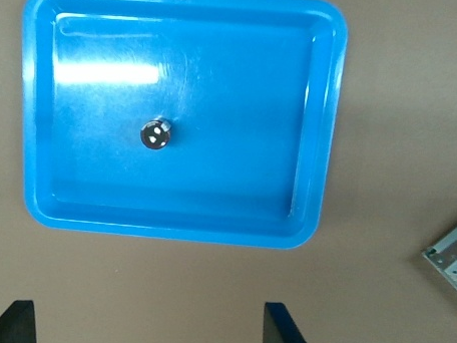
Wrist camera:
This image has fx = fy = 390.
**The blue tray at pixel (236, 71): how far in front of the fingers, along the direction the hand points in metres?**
0.280m

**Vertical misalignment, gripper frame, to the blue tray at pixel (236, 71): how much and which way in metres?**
Up 0.155m

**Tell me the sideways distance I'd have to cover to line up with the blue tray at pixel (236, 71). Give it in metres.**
Right 0.079m

